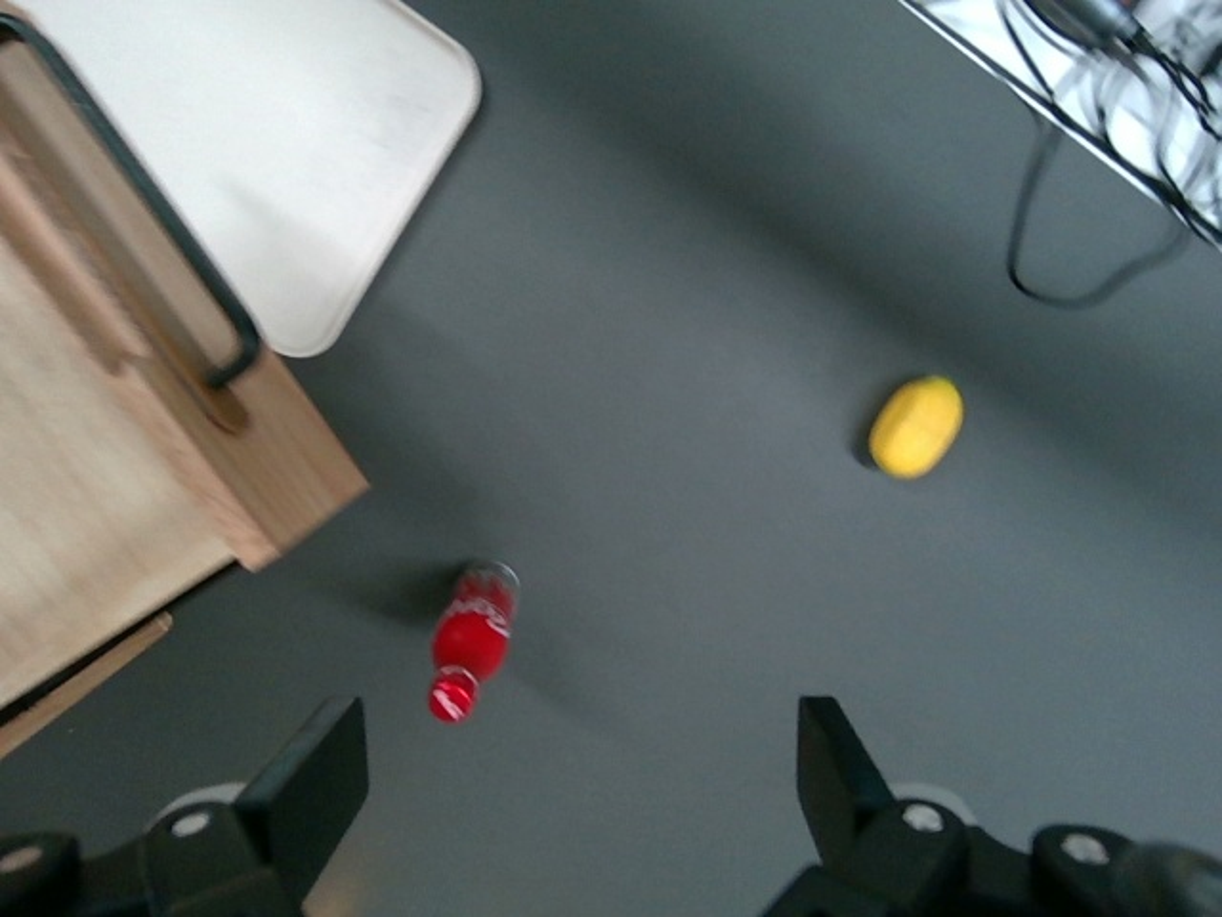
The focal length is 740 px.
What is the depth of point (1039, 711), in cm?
69.5
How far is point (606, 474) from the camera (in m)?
0.617
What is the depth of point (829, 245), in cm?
58.9
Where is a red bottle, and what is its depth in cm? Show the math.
Location: (472, 629)
Endpoints: (434, 634), (507, 650)
Span in pixels = √((507 - 434)² + (650 - 634)²) = 75 px
Physical span ≈ 5.2 cm
Depth = focal length × physical span / span in pixels = 740 × 5.2 / 75 = 51.3 cm
